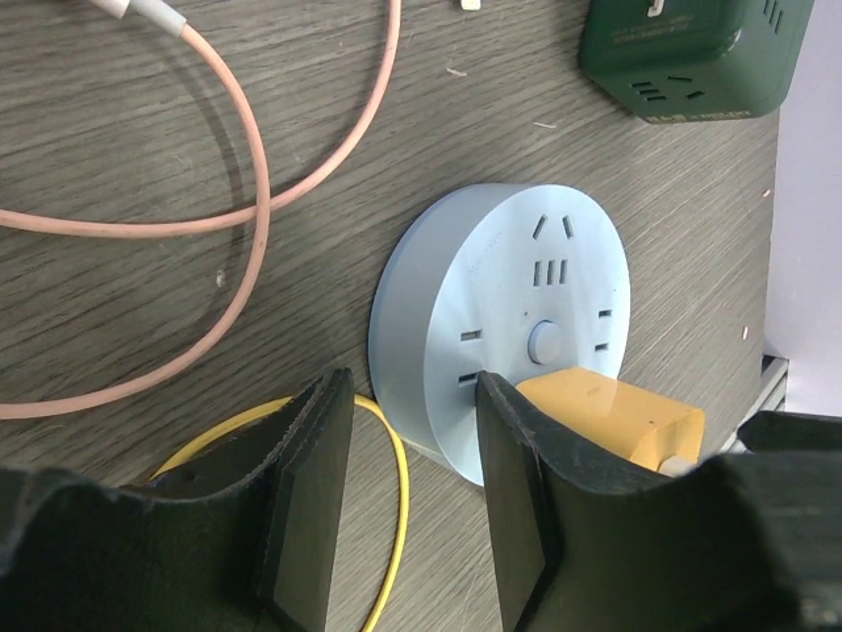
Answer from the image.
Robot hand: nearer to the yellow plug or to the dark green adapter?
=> the yellow plug
